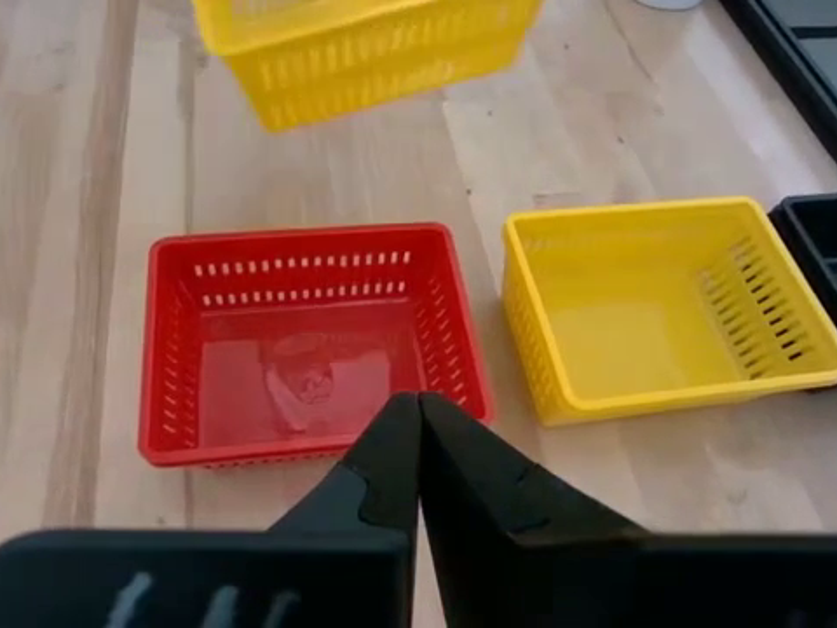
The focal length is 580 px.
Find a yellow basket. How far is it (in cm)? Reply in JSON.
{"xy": [668, 320], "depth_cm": 34.3}
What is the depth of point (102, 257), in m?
0.346
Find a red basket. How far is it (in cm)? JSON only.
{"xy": [309, 321], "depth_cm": 32.7}
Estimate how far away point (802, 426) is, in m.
0.320
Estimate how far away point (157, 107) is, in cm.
41.2
